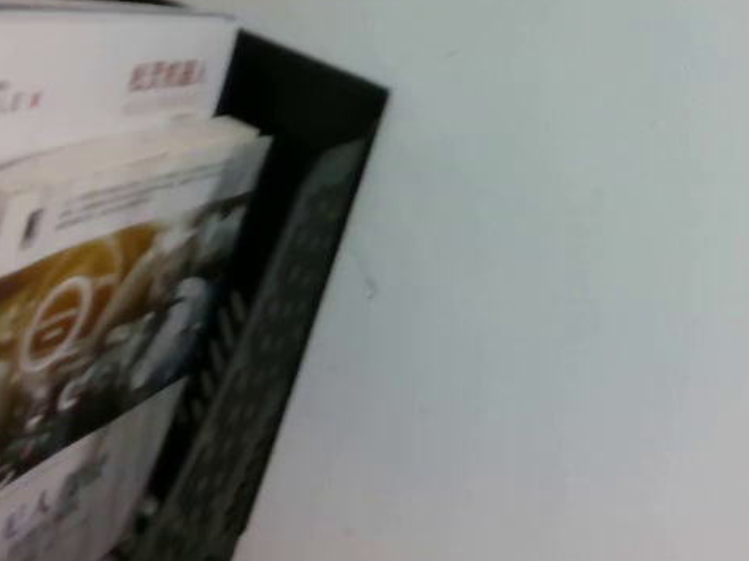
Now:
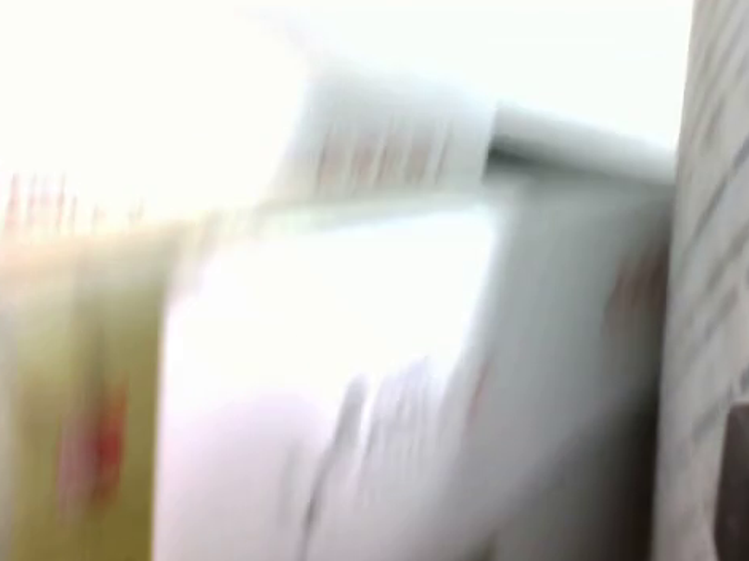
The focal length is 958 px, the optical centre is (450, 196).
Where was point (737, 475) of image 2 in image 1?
on the gripper
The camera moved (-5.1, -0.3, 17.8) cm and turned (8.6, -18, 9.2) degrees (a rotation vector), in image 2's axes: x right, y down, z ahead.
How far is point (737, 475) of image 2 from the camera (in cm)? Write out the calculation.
Same point in image 1: it moves with the camera, so can't triangulate
Estimated depth ~ 10.2 cm
